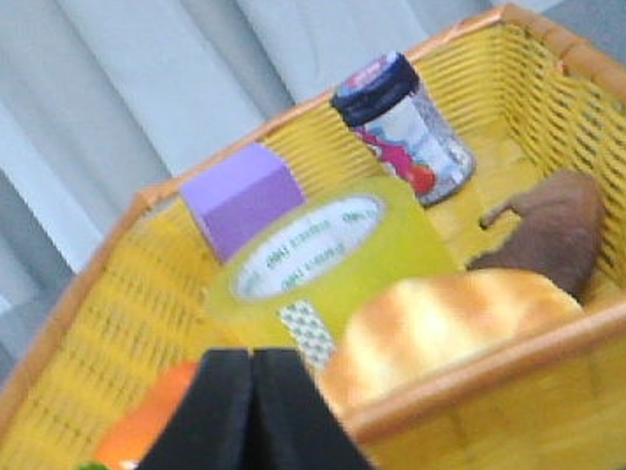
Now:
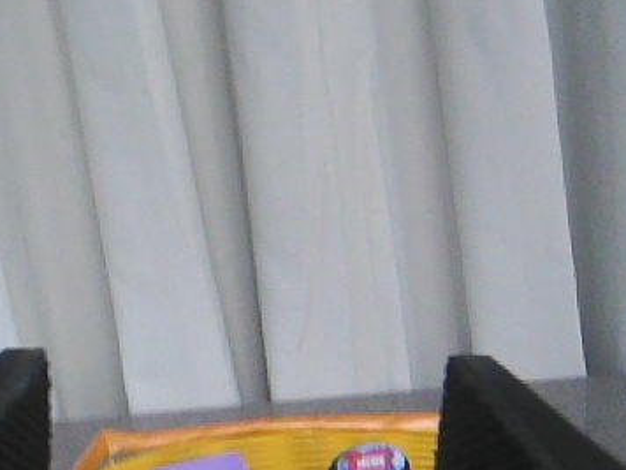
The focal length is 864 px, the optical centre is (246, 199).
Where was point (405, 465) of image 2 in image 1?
[399, 58]
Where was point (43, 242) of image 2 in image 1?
[43, 84]
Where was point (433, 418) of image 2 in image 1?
[439, 37]
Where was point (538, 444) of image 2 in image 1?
on the gripper
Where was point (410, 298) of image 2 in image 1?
out of view
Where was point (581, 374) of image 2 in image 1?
out of view
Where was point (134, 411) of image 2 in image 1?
hidden
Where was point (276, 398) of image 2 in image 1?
hidden
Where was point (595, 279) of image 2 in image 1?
out of view
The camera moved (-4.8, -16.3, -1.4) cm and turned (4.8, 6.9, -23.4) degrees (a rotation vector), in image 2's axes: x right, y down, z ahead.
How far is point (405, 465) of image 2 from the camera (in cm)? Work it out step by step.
Same point in image 1: (399, 58)
Lens distortion: small
Without the rotation = (399, 58) rotated by (-4.8, -6.9, 23.4) degrees = (323, 181)
Disparity in y = 181 − 465 = -284 px
Pixels from centre = 181 − 199 = -18 px
Depth = (focal length × move down − pixels from centre × move ahead) ÷ disparity = (864 × (-16.3) − (-18) × (-1.4)) ÷ (-284) = (-14083.2 − 25.2) ÷ (-284) = -14108.4 ÷ (-284) = 49.7 cm
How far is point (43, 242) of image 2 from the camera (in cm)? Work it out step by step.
Same point in image 1: (43, 84)
Lens distortion: small
Without the rotation = (43, 84) rotated by (-4.8, -6.9, 23.4) degrees = (-15, 59)
Disparity in y = 59 − 242 = -183 px
Pixels from centre = 59 − 199 = -140 px
Depth = (focal length × move down − pixels from centre × move ahead) ÷ disparity = (864 × (-16.3) − (-140) × (-1.4)) ÷ (-183) = (-14083.2 − 196) ÷ (-183) = -14279.2 ÷ (-183) = 78.0 cm
